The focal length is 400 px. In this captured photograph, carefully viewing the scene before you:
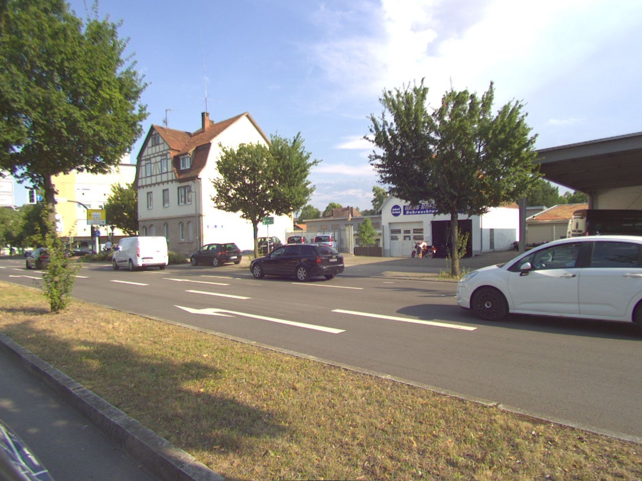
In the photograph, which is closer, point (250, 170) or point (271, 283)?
point (271, 283)

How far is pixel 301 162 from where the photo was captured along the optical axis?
22.0 m

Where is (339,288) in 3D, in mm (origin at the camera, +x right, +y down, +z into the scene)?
(588, 1500, 12763)

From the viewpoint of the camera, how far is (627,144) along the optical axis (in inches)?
568

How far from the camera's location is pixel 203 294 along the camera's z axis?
39.2ft

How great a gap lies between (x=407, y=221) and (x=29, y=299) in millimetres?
25702

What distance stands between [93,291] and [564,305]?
43.0ft

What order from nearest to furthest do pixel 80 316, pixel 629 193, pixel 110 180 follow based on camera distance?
1. pixel 80 316
2. pixel 629 193
3. pixel 110 180

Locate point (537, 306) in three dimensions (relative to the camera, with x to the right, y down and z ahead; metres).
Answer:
(3.64, 1.07, 6.68)

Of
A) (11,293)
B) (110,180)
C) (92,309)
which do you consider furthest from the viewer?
(110,180)

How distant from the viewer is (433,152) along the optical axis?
612 inches

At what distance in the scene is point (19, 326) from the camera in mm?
6783

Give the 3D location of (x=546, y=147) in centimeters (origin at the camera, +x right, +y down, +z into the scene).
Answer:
(900, -362, 1589)

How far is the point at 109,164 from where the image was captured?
8.69 m

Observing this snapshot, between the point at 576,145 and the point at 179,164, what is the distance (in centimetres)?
2941

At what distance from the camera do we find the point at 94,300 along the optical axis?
1069 cm

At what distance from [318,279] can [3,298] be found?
361 inches

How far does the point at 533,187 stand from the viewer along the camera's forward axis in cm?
1424

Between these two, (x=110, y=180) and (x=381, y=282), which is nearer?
(x=381, y=282)

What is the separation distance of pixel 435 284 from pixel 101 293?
10.8 meters

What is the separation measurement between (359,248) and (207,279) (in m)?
32.2

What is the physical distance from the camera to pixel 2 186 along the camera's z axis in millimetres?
13461

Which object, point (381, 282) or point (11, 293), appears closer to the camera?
point (11, 293)
